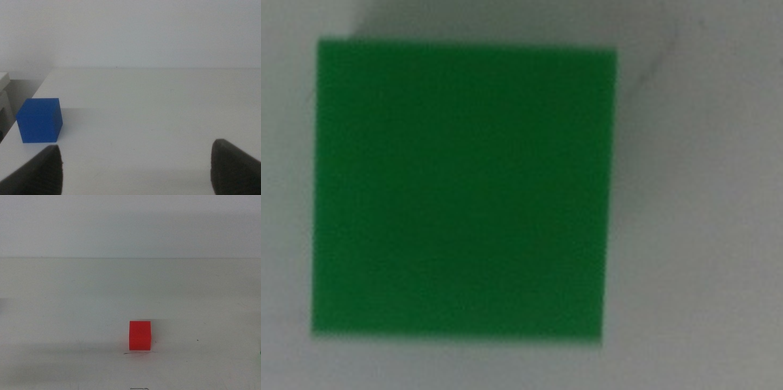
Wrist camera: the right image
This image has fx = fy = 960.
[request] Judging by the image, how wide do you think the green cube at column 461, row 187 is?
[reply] 4.8 centimetres or so.
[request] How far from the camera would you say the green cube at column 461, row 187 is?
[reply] 15.5 centimetres or so.
